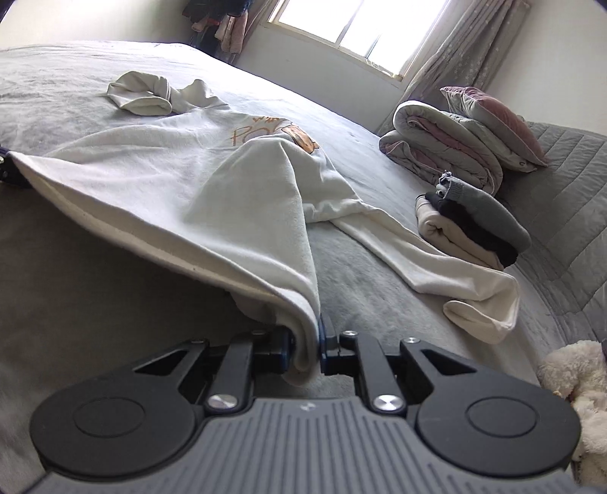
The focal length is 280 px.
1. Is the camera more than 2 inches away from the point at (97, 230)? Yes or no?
Yes
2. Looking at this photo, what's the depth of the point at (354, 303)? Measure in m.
Approximately 0.224 metres
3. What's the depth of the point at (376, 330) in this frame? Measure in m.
Approximately 0.208 metres
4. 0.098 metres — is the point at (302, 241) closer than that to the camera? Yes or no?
No
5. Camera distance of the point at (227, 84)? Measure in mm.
Approximately 785 millimetres
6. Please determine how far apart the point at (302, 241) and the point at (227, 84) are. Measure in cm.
Approximately 86.9 centimetres
